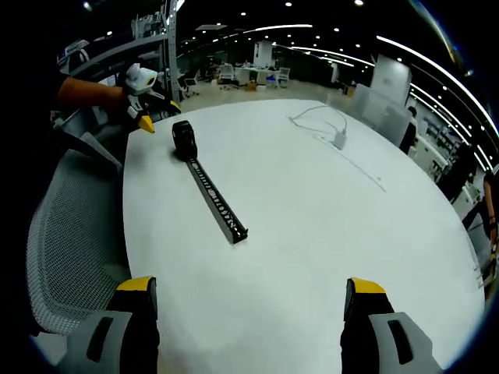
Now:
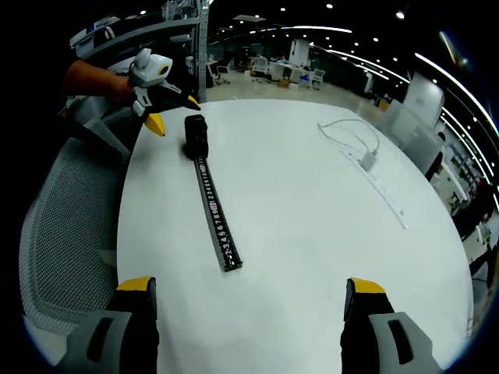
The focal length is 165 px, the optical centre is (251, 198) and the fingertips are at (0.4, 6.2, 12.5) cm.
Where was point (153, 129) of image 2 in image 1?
[145, 128]
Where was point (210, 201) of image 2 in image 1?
[208, 189]
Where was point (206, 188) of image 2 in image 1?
[202, 180]
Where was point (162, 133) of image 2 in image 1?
[152, 131]
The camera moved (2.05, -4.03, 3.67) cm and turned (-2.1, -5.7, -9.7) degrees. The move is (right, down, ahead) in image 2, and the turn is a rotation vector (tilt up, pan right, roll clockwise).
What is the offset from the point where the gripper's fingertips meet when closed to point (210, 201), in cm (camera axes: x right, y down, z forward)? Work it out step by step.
In image 1: (208, 189)
Lens distortion: small
Corrected for the turn = (208, 189) rotated by (2.1, 5.7, 9.7) degrees = (228, 178)
Disparity in y = 178 - 201 = -23 px
Pixels from centre = 178 - 198 = -20 px
Depth = (focal length * move down - pixels from centre * move ahead) / disparity = (165 * (-4.03) - (-20) * 3.67) / (-23) = (-664.95 - (-73.4)) / (-23) = -591.55 / (-23) = 25.7 cm
Right of the camera = (x - centre x) * depth / focal length = (210 - 251) * 25.7 / 165 = -6.4 cm
Down from the camera = (y - centre y) * depth / focal length = (201 - 198) * 25.7 / 165 = 0.5 cm
Offset = (right, down, depth) - fingertips = (-6.4, 0.5, 25.7) - (0.4, 6.2, 12.5) = (-6.8, -5.7, 13.2) cm
Between the fingers? no
